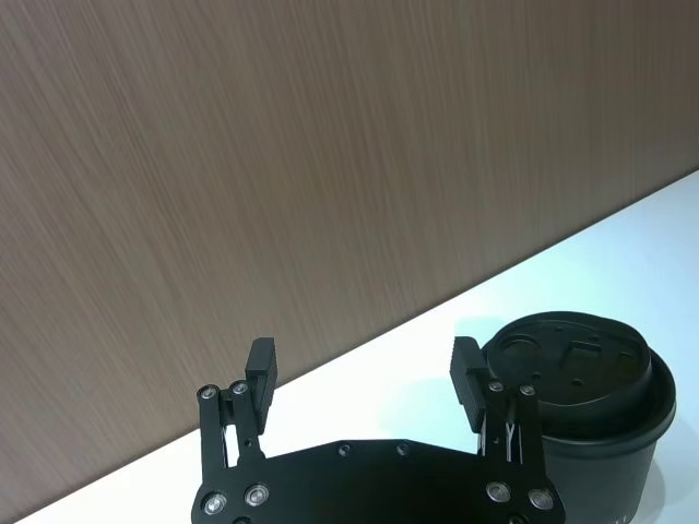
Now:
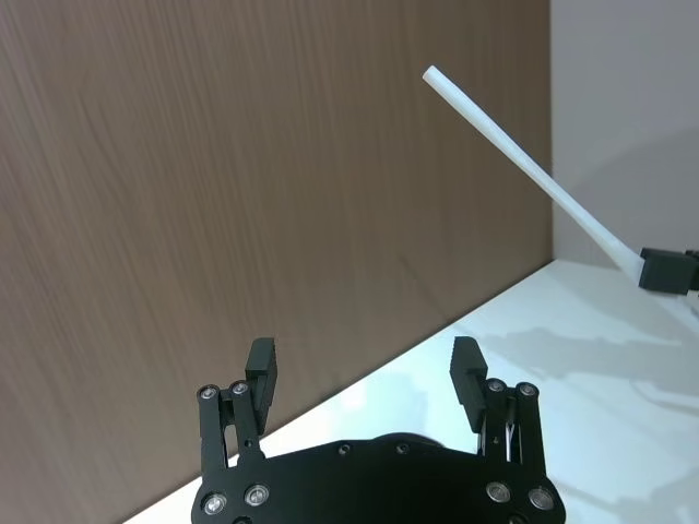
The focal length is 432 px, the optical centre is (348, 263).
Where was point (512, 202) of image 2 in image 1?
[682, 72]
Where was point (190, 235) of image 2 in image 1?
[290, 99]
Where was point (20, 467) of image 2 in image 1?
[137, 342]
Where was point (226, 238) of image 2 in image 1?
[330, 105]
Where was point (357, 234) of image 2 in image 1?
[481, 107]
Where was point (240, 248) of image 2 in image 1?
[346, 118]
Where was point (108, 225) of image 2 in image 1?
[202, 84]
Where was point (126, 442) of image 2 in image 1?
[233, 329]
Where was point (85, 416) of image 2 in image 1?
[193, 297]
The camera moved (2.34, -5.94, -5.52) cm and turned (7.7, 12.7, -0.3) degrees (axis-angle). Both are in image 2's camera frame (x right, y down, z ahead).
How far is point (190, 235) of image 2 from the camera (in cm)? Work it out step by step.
In image 1: (290, 99)
Lens distortion: small
With the camera's turn undone = (290, 99) rotated by (-7.7, -12.7, 0.3) degrees = (193, 155)
Parallax in y = 155 - 235 = -80 px
Pixels from centre = 155 - 263 = -108 px
Depth = (focal length * move down - pixels from centre * move ahead) / parallax = (432 * (-5.94) - (-108) * (-5.52)) / (-80) = (-2566.08 - 596.16) / (-80) = -3162.24 / (-80) = 39.5 cm
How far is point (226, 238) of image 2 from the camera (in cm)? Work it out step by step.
In image 1: (330, 105)
Lens distortion: small
With the camera's turn undone = (330, 105) rotated by (-7.7, -12.7, 0.3) degrees = (235, 164)
Parallax in y = 164 - 238 = -74 px
Pixels from centre = 164 - 263 = -99 px
Depth = (focal length * move down - pixels from centre * move ahead) / parallax = (432 * (-5.94) - (-99) * (-5.52)) / (-74) = (-2566.08 - 546.48) / (-74) = -3112.56 / (-74) = 42.1 cm
